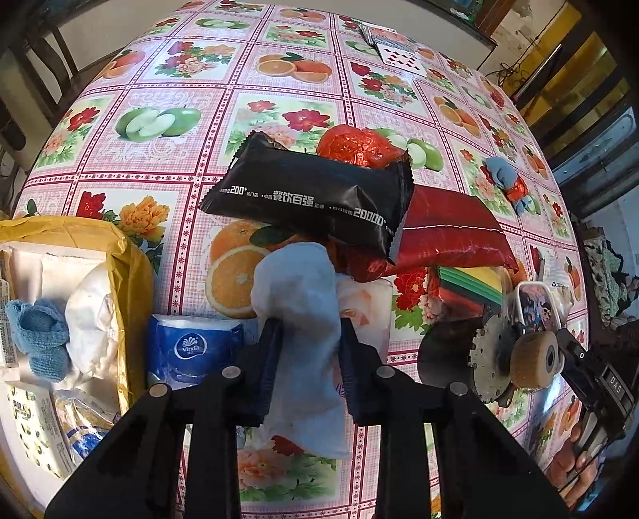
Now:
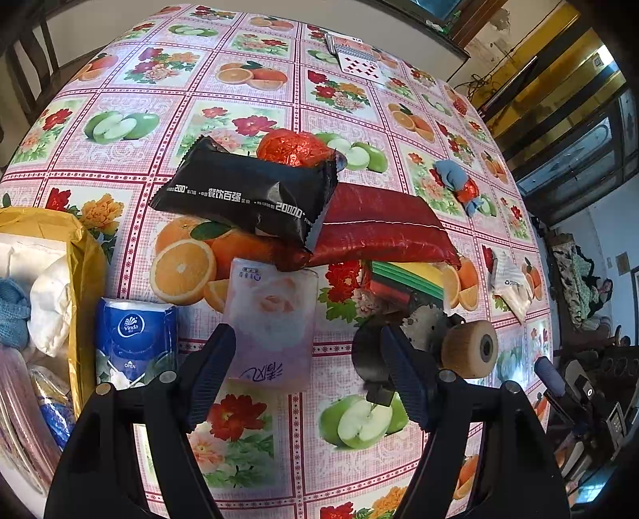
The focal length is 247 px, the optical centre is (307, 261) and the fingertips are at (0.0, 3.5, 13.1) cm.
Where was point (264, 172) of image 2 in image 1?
[336, 175]
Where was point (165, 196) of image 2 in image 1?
[218, 198]
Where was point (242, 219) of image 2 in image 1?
[311, 224]
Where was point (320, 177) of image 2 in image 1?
[396, 180]
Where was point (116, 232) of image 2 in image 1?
[162, 239]
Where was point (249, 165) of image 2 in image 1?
[317, 166]
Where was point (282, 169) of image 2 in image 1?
[354, 170]
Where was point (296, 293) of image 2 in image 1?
[372, 305]
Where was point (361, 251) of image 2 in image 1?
[434, 258]
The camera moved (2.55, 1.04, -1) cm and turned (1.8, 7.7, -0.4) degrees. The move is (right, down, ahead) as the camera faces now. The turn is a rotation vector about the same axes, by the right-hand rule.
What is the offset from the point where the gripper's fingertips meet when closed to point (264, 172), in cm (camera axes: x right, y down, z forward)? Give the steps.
Match in image 1: (336, 175)
Lens distortion: too large to triangulate
Estimated depth ≈ 14.3 cm
Right of the camera ≈ -2.6 cm
Down from the camera ≈ -5.5 cm
Offset = (right, down, depth) − fingertips = (-2.6, -5.5, 14.3) − (0.0, 3.5, 13.1) = (-2.6, -9.0, 1.2) cm
If I closed now, would that point be between the fingertips? no
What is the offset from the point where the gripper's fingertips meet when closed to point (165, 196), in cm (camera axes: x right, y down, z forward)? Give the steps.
Match in image 1: (218, 198)
Lens distortion: too large to triangulate
Estimated depth ≈ 15.6 cm
Right of the camera ≈ -10.4 cm
Down from the camera ≈ -4.8 cm
Offset = (right, down, depth) − fingertips = (-10.4, -4.8, 15.6) − (0.0, 3.5, 13.1) = (-10.4, -8.3, 2.5) cm
If I closed now, would that point be between the fingertips? no
